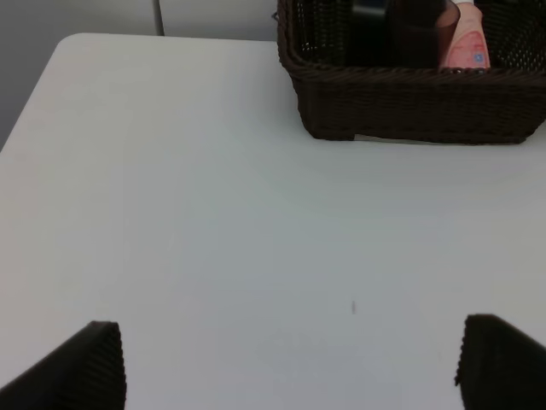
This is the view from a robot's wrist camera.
If the end effector travels 0.2 m straight along where it's pointed, does it stop short of the dark basket located at x=496, y=106? Answer in JSON.
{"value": true}
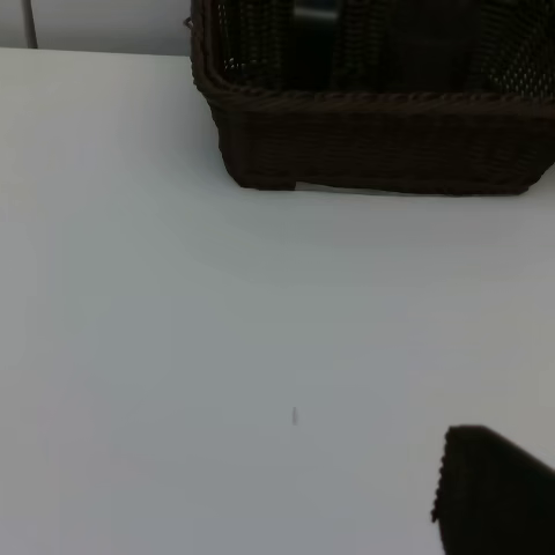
If the end effector travels 0.2 m straight along where it's pointed, does it stop short of the dark basket located at x=481, y=139? Answer in JSON.
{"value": true}
